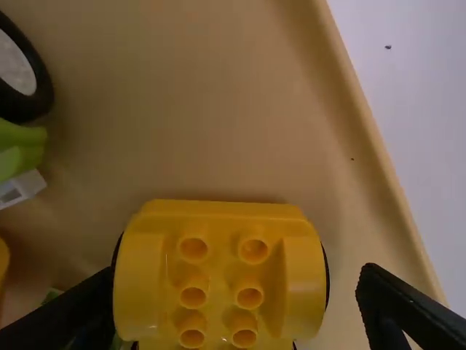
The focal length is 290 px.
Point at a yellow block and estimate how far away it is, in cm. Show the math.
Location: (222, 273)
Edge pixels: (114, 274), (325, 274)
Span in the image = 325 - 114 = 211 px
Real span: about 5.6 cm
Depth = focal length * real span / span in the image = 290 * 5.6 / 211 = 7.7 cm
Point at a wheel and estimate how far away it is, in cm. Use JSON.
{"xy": [16, 73], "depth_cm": 6.5}
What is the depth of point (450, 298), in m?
0.124
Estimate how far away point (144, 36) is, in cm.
7.8
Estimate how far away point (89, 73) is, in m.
0.081
